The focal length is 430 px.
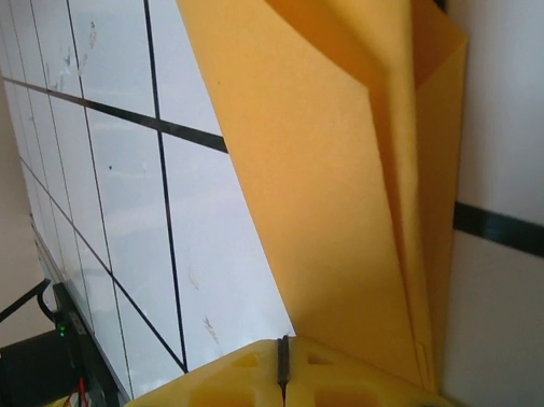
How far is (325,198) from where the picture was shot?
6.8cm

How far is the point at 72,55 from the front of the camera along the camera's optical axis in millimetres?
216

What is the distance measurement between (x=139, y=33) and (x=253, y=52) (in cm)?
8.6

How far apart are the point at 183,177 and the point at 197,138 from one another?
18mm

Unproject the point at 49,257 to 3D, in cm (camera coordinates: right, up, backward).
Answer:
(-28.2, -6.9, -53.8)

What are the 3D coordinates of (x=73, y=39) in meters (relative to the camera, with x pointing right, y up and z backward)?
(-0.097, 0.080, -0.207)

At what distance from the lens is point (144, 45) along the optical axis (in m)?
0.136

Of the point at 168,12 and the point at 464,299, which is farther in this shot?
the point at 168,12

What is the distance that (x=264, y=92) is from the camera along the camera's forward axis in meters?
0.070

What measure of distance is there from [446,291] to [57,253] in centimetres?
46.9

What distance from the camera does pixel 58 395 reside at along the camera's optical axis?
0.375 metres

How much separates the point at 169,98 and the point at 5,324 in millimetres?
690

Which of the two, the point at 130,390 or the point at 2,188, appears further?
the point at 2,188

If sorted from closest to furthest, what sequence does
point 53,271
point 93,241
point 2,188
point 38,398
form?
point 93,241, point 38,398, point 53,271, point 2,188

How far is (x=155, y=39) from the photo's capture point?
0.421 ft

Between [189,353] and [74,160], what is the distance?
163 millimetres

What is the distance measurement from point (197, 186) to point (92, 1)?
10.2 cm

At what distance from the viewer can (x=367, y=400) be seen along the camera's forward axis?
0.228ft

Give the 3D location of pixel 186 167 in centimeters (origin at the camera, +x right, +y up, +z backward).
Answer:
(-2.6, 1.1, -13.0)

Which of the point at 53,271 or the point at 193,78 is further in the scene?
the point at 53,271

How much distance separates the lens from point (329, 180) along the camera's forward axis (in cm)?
6.6

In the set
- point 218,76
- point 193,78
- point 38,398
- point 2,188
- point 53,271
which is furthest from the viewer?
point 2,188

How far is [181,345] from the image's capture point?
0.171 metres
